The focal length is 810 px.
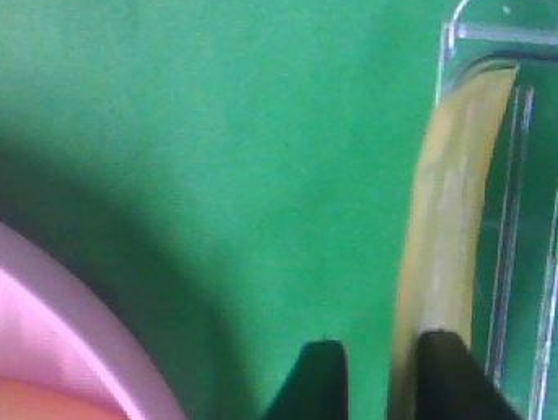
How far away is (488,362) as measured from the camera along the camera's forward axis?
0.19 m

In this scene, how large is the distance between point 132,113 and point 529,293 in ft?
0.34

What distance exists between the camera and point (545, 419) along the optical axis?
192mm

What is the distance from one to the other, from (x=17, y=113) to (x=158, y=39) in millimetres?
40

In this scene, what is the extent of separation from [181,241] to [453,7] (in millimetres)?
86

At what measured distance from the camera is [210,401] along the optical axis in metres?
0.21

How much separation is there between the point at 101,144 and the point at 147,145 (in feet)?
0.04

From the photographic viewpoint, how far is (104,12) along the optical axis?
193 millimetres

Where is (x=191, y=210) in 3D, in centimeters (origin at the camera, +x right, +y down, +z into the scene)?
(-2.1, 0.0, 20.0)

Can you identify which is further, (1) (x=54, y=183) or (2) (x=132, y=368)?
(1) (x=54, y=183)

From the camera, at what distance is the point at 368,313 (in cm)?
19.6

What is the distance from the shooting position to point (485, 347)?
19.1 cm

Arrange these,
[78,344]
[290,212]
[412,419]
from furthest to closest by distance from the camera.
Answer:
[290,212] > [78,344] > [412,419]

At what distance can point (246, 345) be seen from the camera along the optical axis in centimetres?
20.5

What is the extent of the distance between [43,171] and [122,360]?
2.16 inches

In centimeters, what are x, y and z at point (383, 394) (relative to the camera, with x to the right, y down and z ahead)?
(2.6, 4.6, 20.1)

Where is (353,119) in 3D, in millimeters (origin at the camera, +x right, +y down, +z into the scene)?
(17, -21, 186)

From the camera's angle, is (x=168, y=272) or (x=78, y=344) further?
(x=168, y=272)

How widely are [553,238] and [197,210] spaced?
0.278 ft

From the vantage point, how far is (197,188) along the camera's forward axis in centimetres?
19.8

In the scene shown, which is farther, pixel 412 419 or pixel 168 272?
pixel 168 272

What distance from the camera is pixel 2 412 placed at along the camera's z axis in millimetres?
199

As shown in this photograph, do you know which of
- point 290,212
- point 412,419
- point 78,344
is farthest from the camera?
point 290,212
